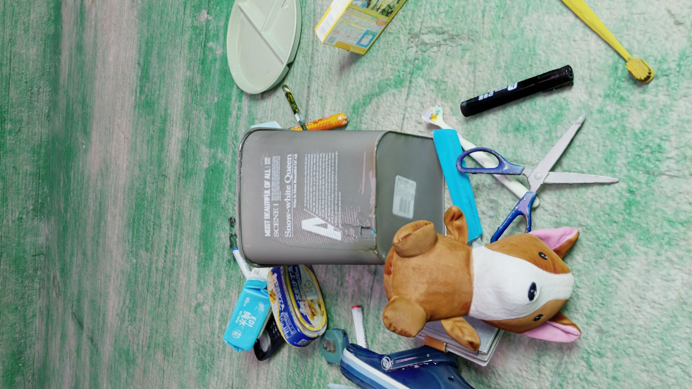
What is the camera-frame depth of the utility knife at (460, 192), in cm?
60.3
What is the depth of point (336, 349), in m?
0.77
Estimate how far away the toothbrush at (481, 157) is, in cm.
59.7
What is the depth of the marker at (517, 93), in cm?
56.3
